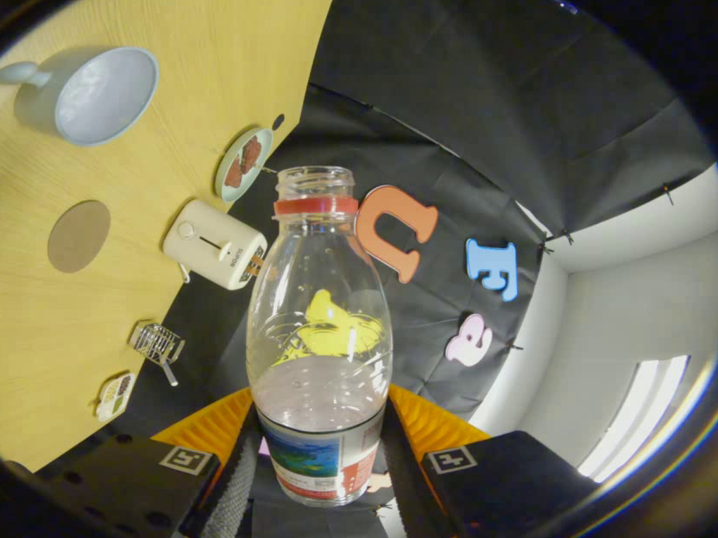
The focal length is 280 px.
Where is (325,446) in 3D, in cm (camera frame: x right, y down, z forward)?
(-1.0, 8.1, 9.1)

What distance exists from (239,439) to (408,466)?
63mm

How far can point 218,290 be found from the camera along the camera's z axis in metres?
0.720

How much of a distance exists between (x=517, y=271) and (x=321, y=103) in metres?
1.307

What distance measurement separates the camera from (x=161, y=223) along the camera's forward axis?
1.288 ft

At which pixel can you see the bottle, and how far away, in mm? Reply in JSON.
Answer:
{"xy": [320, 329], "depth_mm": 92}

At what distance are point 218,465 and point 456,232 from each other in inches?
47.65

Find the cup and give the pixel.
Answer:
(93,94)

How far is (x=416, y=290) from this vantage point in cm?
104.4

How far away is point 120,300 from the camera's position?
360 mm

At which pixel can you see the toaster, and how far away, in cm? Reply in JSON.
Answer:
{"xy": [214, 245], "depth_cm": 44.7}

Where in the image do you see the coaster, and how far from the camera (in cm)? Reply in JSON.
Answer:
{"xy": [78, 236], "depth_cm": 20.8}

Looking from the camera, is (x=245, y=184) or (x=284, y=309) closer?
(x=284, y=309)

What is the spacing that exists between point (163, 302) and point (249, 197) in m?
0.425

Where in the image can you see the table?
[2, 322]

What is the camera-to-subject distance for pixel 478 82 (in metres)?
0.709

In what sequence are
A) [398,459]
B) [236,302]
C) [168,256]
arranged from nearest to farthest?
[398,459] < [168,256] < [236,302]

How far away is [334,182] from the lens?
97mm

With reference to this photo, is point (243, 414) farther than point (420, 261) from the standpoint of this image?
No

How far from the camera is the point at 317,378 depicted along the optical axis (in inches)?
3.62

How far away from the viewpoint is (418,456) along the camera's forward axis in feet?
0.244

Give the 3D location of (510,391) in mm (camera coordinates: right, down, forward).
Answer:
(1130, 992, 1647)
